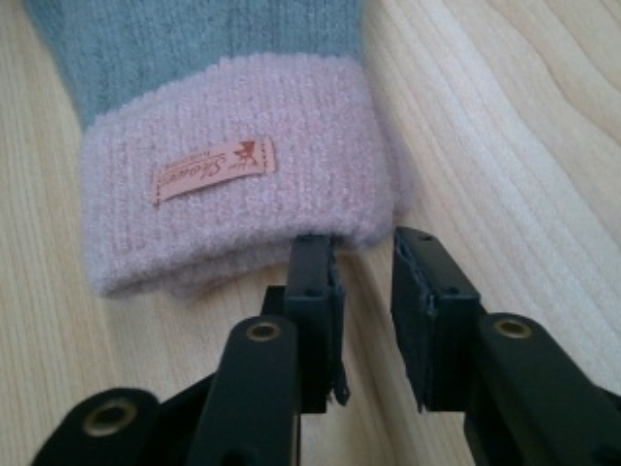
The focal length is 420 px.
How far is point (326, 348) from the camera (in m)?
0.073
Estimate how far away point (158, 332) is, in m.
0.129
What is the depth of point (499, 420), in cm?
6.4
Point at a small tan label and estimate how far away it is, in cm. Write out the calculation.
Pixel: (229, 160)
Edge pixels: (154, 184), (272, 150)
Apparent size = sqrt((272 - 154)^2 + (184 - 150)^2) = 123 px
True size ≈ 3.4 cm
Depth = focal length * true size / apparent size = 420 * 3.4 / 123 = 11.6 cm
